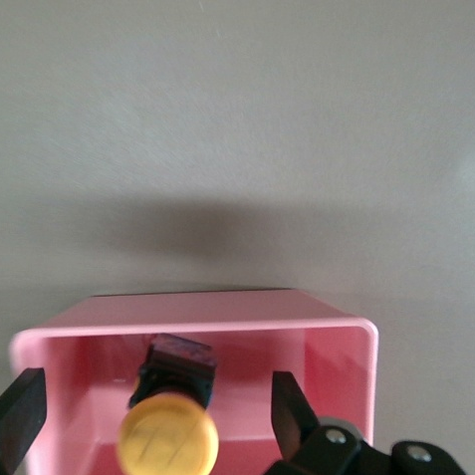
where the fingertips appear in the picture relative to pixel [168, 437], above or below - above
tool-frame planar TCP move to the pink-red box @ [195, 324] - 1.4cm right; 2.6cm up
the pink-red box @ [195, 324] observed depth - 15.8cm
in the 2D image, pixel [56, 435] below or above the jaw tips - below
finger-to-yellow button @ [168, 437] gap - 2.4cm
